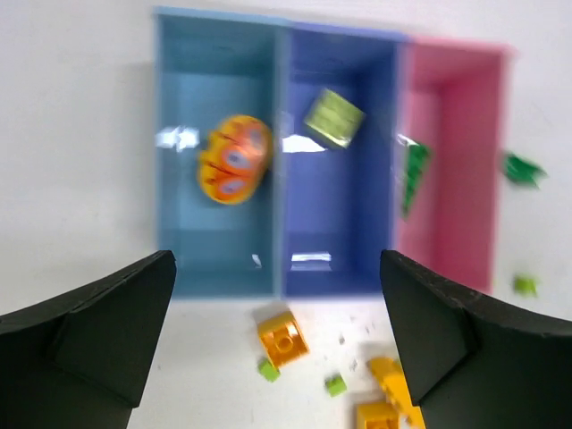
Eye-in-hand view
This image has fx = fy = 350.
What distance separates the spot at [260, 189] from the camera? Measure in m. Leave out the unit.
0.277
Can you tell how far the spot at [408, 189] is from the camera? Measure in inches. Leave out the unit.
11.2
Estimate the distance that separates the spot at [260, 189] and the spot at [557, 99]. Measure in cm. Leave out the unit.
28.2
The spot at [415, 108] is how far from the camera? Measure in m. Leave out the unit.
0.291
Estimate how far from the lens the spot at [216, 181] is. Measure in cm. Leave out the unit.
24.0
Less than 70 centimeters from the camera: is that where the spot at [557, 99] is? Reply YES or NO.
YES.
